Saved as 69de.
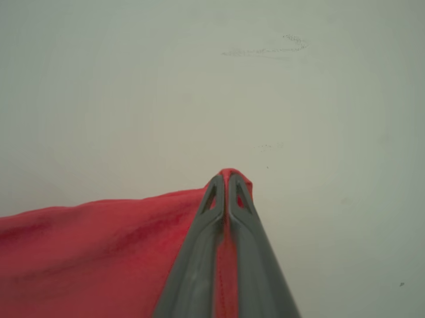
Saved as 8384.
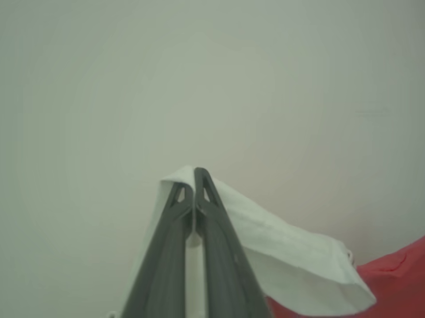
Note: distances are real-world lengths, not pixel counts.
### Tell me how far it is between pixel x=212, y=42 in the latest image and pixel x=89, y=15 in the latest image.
About 19 centimetres

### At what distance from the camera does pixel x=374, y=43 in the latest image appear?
About 46 centimetres

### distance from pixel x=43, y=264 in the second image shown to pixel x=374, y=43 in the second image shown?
About 66 centimetres

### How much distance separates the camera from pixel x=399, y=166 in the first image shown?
About 22 centimetres

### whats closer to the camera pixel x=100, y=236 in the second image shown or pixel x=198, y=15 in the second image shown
Pixel x=100, y=236 in the second image shown

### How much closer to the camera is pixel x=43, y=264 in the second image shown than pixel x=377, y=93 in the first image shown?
4 centimetres

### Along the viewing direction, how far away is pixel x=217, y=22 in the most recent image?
About 37 centimetres

